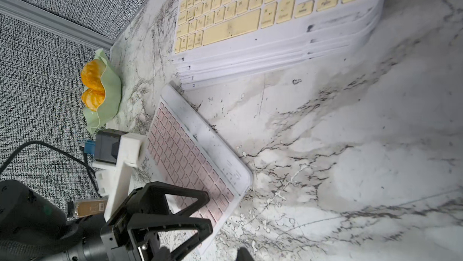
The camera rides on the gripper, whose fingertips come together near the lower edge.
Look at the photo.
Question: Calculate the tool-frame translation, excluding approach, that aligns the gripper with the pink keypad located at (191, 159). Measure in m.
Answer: left: 0.022 m; down: 0.063 m

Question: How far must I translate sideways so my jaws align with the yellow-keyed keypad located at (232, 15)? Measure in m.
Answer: right: 0.030 m

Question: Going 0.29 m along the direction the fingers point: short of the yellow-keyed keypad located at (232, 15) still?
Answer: no

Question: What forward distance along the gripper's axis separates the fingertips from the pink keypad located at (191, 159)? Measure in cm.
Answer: 21.1 cm

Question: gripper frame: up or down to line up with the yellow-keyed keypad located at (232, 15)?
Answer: up

